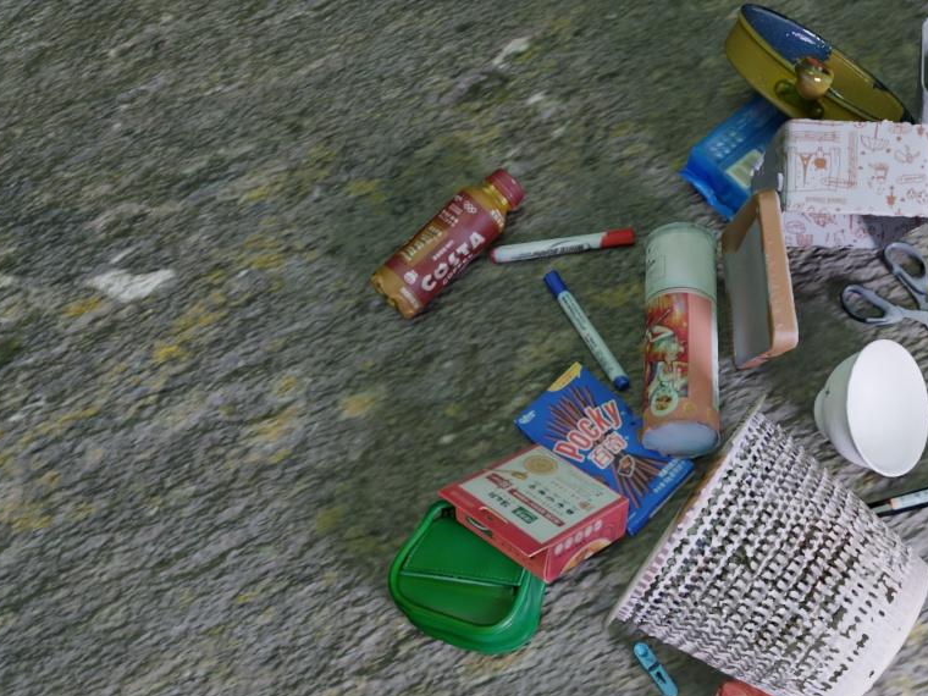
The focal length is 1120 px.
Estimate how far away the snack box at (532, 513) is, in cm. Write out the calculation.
Opposite edges: (437, 493), (625, 531)
Actual span parallel to the image plane ≈ 16.6 cm
Span in pixels = √((625 − 437)² + (531 − 493)²) = 192 px
Depth = focal length × actual span / span in pixels = 1120 × 16.6 / 192 = 96.8 cm
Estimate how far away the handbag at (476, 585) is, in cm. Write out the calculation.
Opposite edges: (405, 542), (527, 642)
Actual span parallel to the image plane ≈ 14.0 cm
Span in pixels = √((527 − 405)² + (642 − 542)²) = 158 px
Depth = focal length × actual span / span in pixels = 1120 × 14.0 / 158 = 99.2 cm
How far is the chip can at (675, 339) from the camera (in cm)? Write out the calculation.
Opposite edges: (680, 221), (680, 457)
Actual span parallel to the image plane ≈ 21.5 cm
Span in pixels = 457 − 221 = 236 px
Depth = focal length × actual span / span in pixels = 1120 × 21.5 / 236 = 102.0 cm
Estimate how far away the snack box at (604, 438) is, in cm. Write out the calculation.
Opposite edges: (546, 389), (663, 503)
Actual span parallel to the image plane ≈ 15.1 cm
Span in pixels = √((663 − 546)² + (503 − 389)²) = 163 px
Depth = focal length × actual span / span in pixels = 1120 × 15.1 / 163 = 103.8 cm
